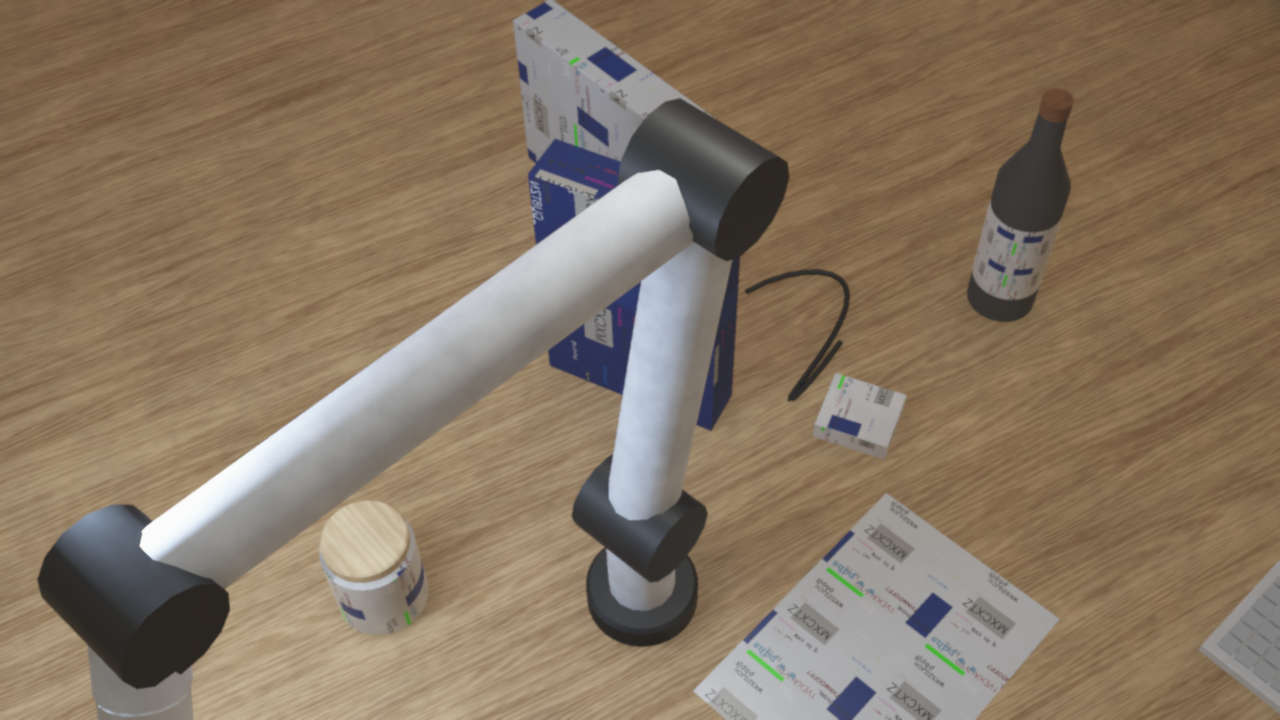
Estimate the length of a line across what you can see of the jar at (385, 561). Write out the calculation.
Actual span ≈ 8.5 cm
Edge pixels: (330, 584), (417, 549)
Span in pixels = √((417 - 330)² + (584 - 549)²) = 94 px
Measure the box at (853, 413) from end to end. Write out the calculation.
Actual span ≈ 7.9 cm
Edge pixels: (823, 403), (895, 427)
Span in pixels = √((895 - 823)² + (427 - 403)²) = 76 px
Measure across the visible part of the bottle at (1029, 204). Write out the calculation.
Actual span ≈ 7.4 cm
Edge pixels: (992, 194), (1062, 214)
Span in pixels = √((1062 - 992)² + (214 - 194)²) = 73 px
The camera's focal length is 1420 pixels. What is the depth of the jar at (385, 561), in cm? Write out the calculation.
Depth = focal length · actual span / span in pixels = 1420 · 8.5 / 94 = 128.4 cm
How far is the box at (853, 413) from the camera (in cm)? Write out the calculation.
Depth = focal length · actual span / span in pixels = 1420 · 7.9 / 76 = 147.6 cm
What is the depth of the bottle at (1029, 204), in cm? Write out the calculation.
Depth = focal length · actual span / span in pixels = 1420 · 7.4 / 73 = 143.9 cm
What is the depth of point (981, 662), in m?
1.35
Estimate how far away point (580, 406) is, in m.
1.53
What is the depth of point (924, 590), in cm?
139.3
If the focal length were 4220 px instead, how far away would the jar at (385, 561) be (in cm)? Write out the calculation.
Depth = focal length · actual span / span in pixels = 4220 · 8.5 / 94 = 381.6 cm
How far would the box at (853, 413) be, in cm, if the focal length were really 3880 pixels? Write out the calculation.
Depth = focal length · actual span / span in pixels = 3880 · 7.9 / 76 = 403.3 cm
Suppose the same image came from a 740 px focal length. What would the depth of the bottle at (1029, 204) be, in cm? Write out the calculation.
Depth = focal length · actual span / span in pixels = 740 · 7.4 / 73 = 75.0 cm
